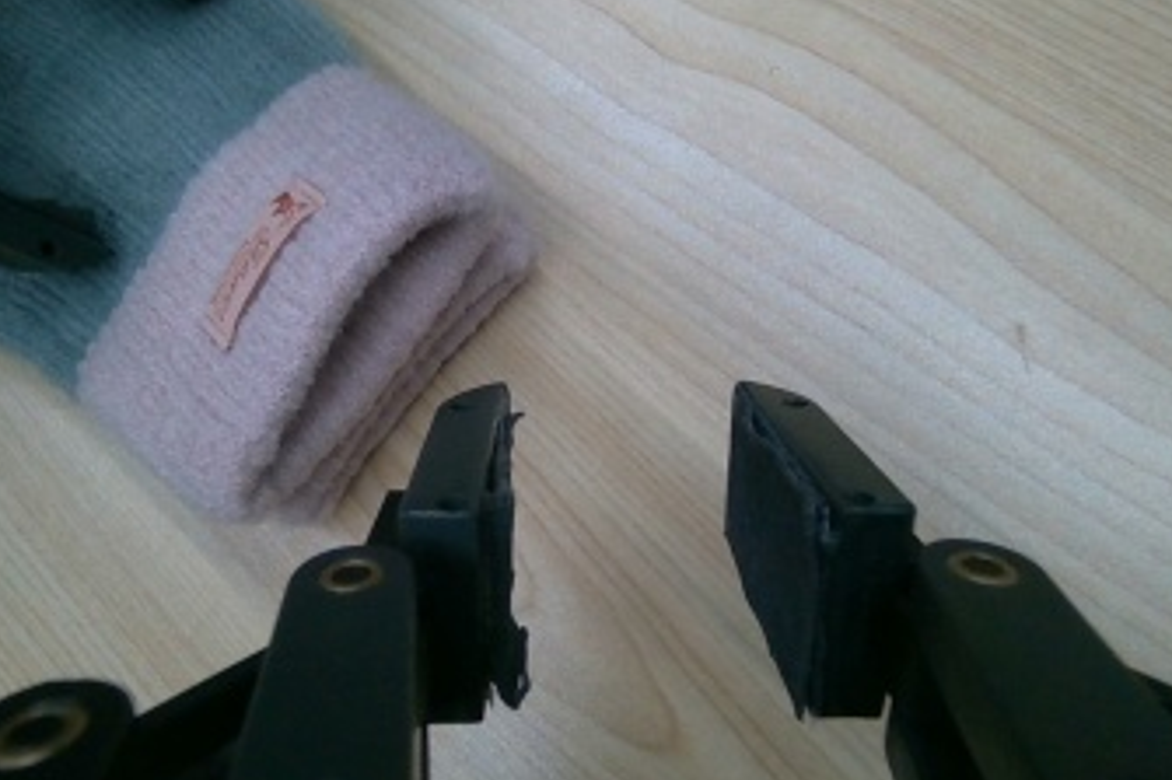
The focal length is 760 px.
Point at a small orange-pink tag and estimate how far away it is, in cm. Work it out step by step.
Pixel: (295, 208)
Endpoints: (211, 332), (309, 183)
Size in the image = sqrt((309 - 211)^2 + (332 - 183)^2) = 178 px
Actual size ≈ 3.1 cm
Depth = focal length * actual size / size in the image = 760 * 3.1 / 178 = 13.2 cm
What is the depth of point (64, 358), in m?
0.165
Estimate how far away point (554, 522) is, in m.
0.152
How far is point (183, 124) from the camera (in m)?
0.171
